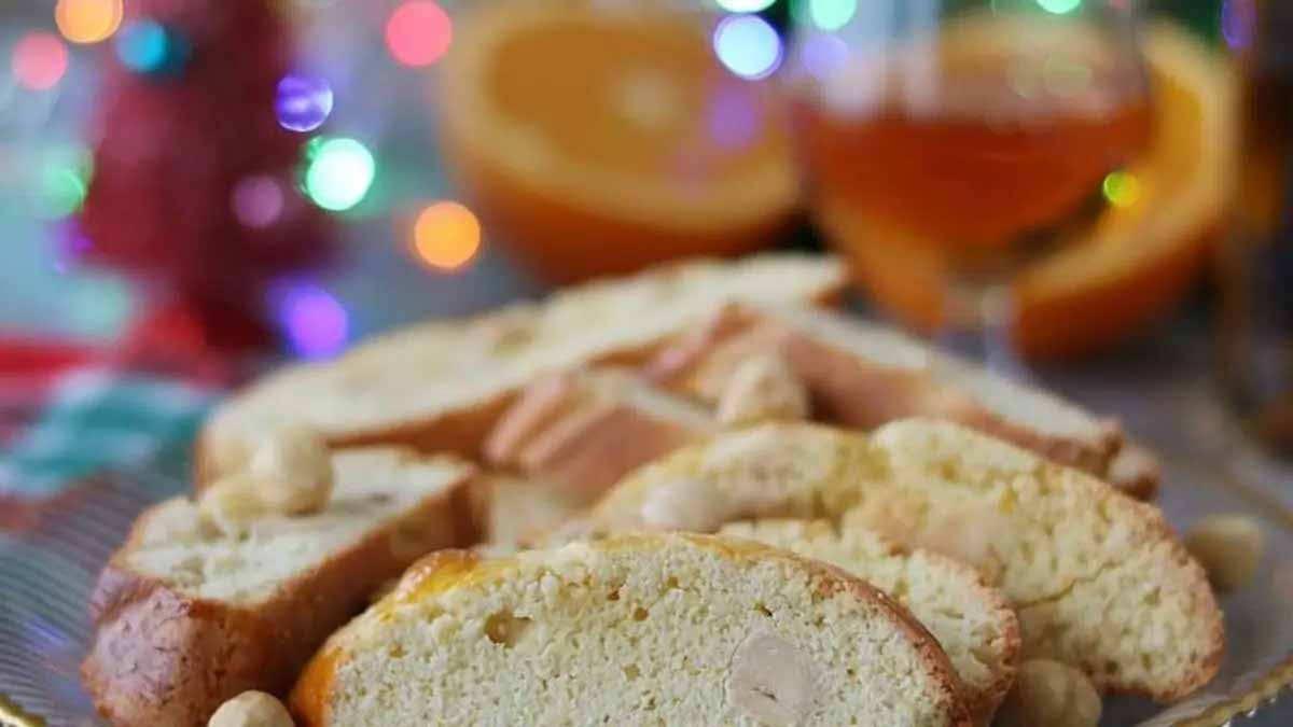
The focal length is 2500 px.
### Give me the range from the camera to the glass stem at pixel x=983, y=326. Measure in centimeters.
Approx. 46.7 centimeters.

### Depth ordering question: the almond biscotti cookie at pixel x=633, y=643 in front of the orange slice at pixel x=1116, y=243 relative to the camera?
Yes.

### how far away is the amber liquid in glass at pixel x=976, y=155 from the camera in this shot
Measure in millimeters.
Approx. 436 millimeters.

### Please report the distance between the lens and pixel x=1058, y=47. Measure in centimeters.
Approx. 45.6 centimeters.

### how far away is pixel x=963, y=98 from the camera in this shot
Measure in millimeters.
Approx. 442 millimeters.

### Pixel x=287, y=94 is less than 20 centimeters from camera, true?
No.

